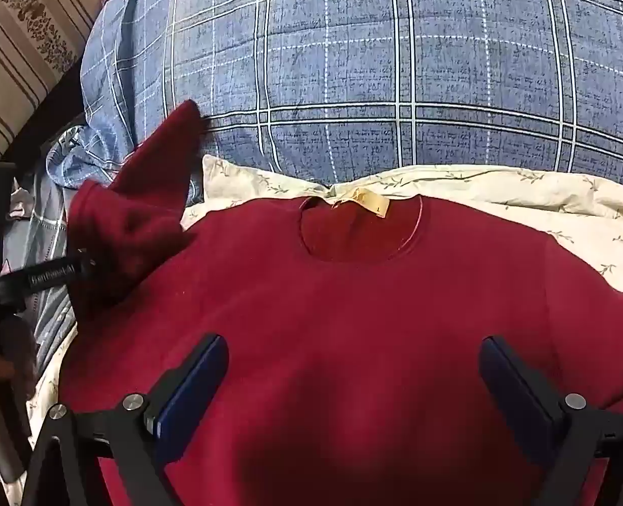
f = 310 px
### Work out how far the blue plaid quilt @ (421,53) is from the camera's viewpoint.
228 mm

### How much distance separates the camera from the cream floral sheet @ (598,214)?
196 mm

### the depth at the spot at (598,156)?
184 mm

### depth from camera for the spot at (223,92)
323 mm

